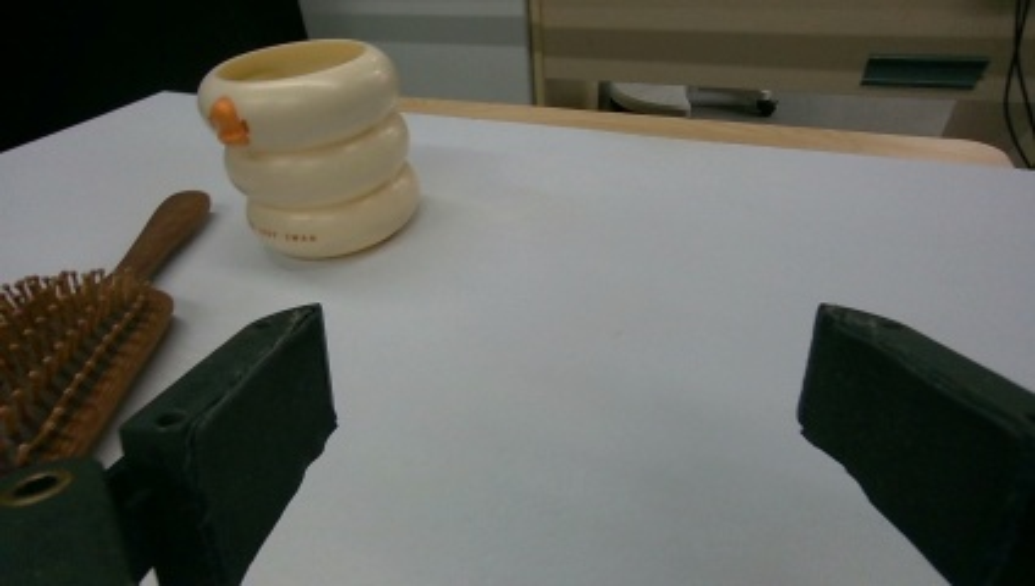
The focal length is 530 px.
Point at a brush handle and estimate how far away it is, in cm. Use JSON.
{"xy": [176, 218], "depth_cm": 32.6}
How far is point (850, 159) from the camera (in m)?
0.35
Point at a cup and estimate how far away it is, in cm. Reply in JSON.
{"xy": [296, 101], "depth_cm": 24.7}
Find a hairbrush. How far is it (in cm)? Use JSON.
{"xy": [84, 321], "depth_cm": 22.7}
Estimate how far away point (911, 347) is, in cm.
7.7
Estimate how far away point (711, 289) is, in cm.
25.7
